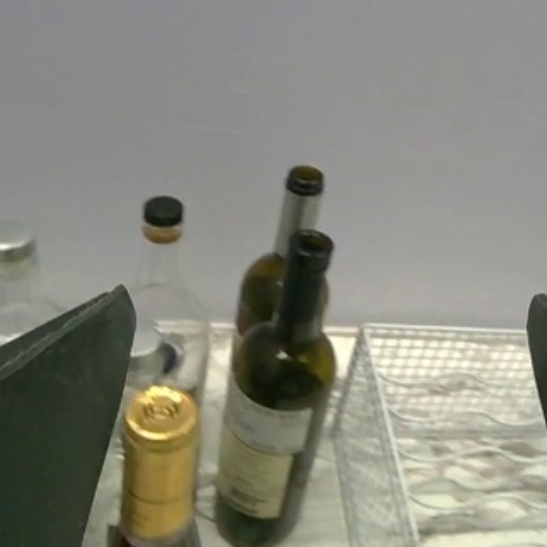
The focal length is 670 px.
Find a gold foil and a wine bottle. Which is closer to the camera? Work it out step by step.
Gold foil: at (162, 413), depth ≈ 25.4 cm
Wine bottle: at (258, 302), depth ≈ 52.9 cm
Comparison: 25.4 < 52.9
Closer to the camera: gold foil
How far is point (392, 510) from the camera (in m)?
0.476
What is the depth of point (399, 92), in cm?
63.6
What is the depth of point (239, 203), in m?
0.679
